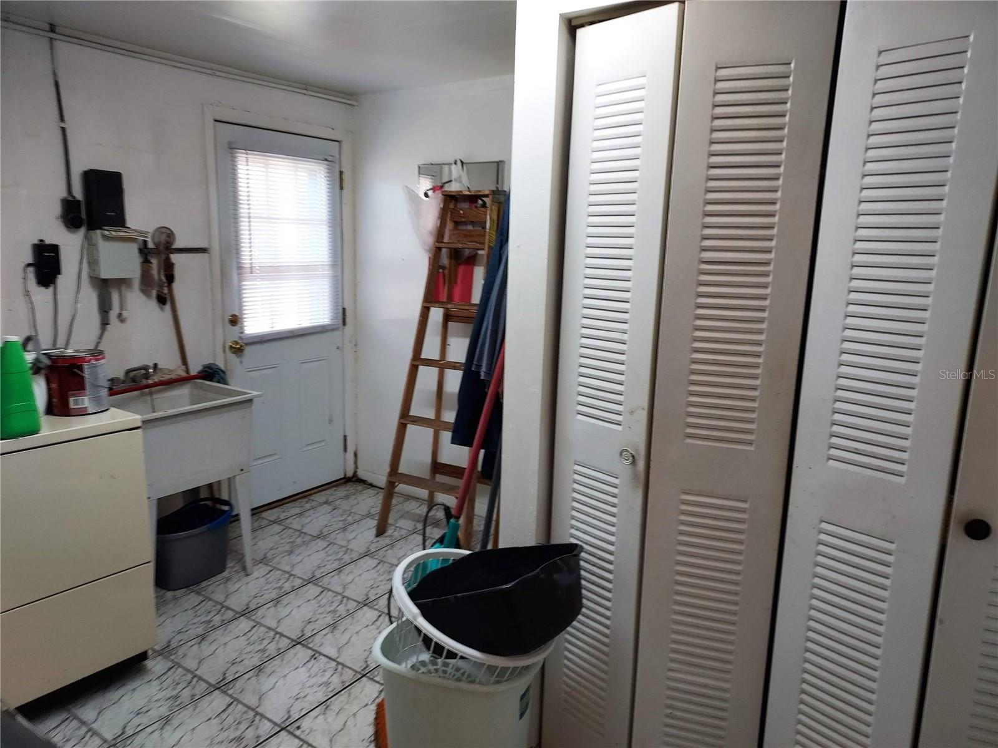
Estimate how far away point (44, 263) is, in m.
2.764
